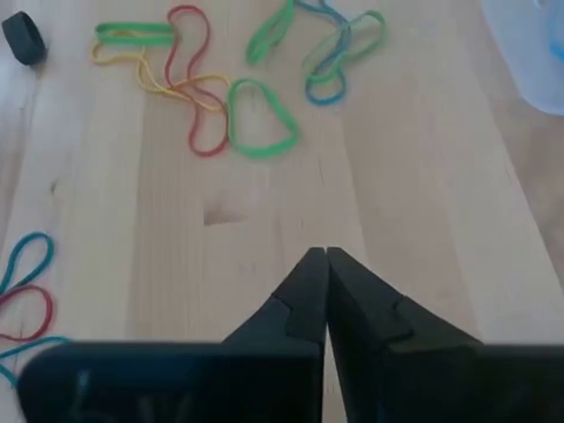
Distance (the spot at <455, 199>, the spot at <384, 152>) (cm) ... 5
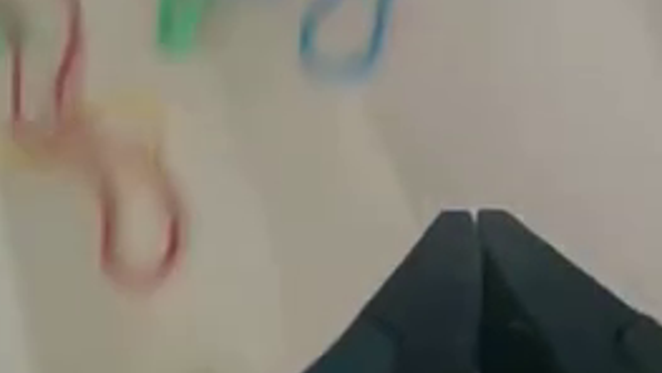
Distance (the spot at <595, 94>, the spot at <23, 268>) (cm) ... 21
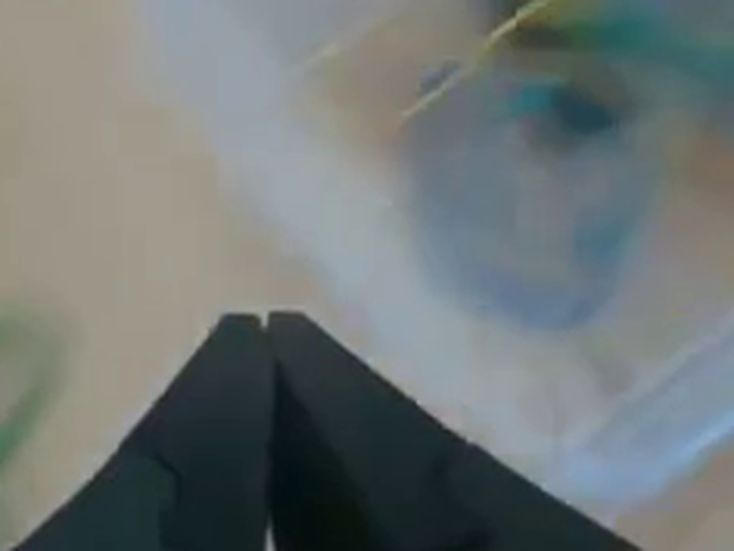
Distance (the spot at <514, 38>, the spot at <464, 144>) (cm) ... 3
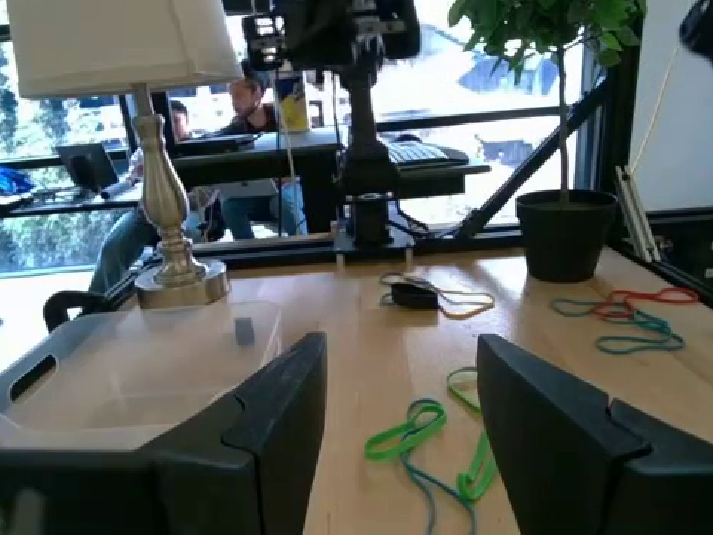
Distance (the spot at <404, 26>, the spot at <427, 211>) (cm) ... 42
